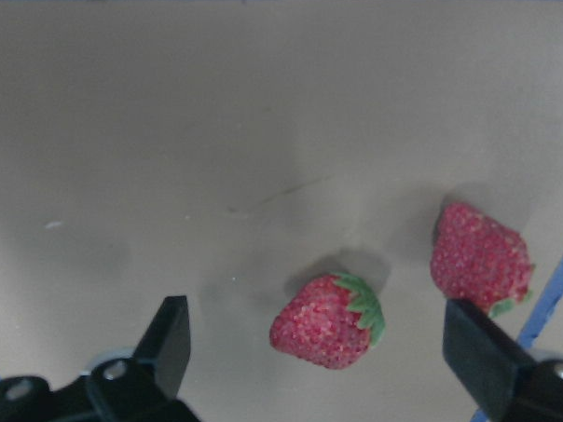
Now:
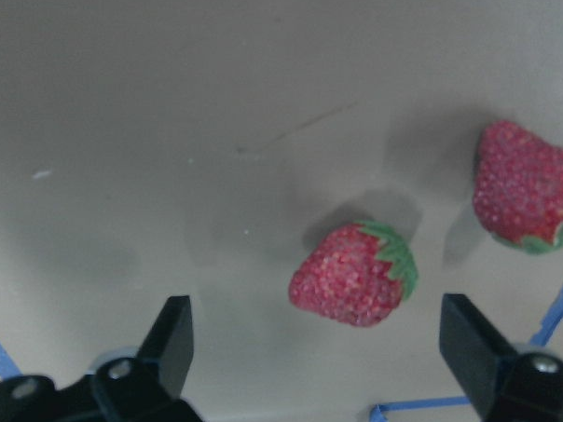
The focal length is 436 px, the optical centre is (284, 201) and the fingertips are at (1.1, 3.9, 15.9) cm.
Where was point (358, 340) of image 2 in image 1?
[331, 380]
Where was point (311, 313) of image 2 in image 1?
[289, 355]
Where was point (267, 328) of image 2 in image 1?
[250, 366]
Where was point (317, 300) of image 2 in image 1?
[294, 344]
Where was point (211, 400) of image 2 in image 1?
out of view
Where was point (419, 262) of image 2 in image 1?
[388, 312]
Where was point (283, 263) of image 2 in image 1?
[266, 307]
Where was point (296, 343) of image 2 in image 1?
[276, 381]
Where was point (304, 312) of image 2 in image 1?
[283, 354]
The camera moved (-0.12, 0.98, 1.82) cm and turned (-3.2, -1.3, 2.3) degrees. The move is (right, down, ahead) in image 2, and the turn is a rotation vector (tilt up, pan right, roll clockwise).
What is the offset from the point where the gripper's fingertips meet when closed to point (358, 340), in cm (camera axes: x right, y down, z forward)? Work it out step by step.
In image 1: (331, 380)
Lens distortion: small, but the parallax is too slight for a reliable depth
Estimated depth ≈ 18.8 cm
Right of the camera = (x - centre x) * depth / focal length = (358 - 284) * 18.8 / 436 = 3.2 cm
Down from the camera = (y - centre y) * depth / focal length = (340 - 201) * 18.8 / 436 = 6.0 cm
From the fingertips = (right, down, depth) - fingertips = (3.2, 6.0, 18.8) - (1.1, 3.9, 15.9) = (2.1, 2.1, 2.9) cm
If I closed now, would that point be between the fingertips? no
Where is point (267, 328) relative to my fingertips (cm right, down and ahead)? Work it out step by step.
In image 1: (250, 366)
Lens distortion: small, but the parallax is too slight for a reliable depth
Estimated depth ≈ 17.8 cm
Right of the camera = (x - centre x) * depth / focal length = (267 - 284) * 17.8 / 436 = -0.7 cm
Down from the camera = (y - centre y) * depth / focal length = (328 - 201) * 17.8 / 436 = 5.2 cm
From the fingertips = (right, down, depth) - fingertips = (-0.7, 5.2, 17.8) - (1.1, 3.9, 15.9) = (-1.8, 1.3, 1.9) cm
If I closed now, would that point be between the fingertips? no
